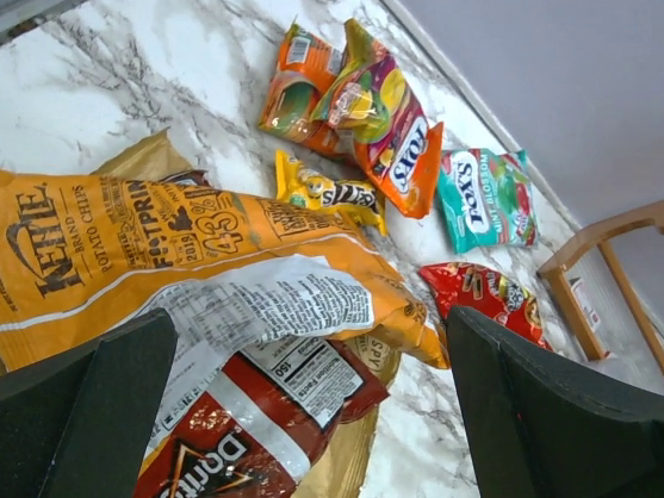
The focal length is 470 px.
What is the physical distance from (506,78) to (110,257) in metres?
0.581

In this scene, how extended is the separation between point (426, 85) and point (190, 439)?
1.671 feet

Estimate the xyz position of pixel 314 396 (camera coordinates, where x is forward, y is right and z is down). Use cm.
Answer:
(28.2, -1.1, 9.0)

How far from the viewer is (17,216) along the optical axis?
0.219 m

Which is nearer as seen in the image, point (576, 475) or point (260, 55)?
point (576, 475)

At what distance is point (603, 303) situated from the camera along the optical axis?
68.7 cm

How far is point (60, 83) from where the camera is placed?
338mm

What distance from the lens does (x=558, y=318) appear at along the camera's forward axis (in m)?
0.607

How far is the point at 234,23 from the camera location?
449 millimetres

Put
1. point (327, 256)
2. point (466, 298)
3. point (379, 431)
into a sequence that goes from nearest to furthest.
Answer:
point (327, 256) < point (379, 431) < point (466, 298)

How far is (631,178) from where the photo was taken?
649mm

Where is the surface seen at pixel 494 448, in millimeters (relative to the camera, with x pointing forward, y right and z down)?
(108, 38, 47)

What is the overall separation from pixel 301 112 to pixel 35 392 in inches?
14.75

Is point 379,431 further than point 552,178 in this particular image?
No

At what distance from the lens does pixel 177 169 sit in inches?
13.80

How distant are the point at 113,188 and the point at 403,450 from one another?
32.0 centimetres

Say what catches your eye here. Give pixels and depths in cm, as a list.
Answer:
- orange Kettle packet (126,247): 23.9 cm

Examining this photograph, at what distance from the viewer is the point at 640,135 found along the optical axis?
0.606m
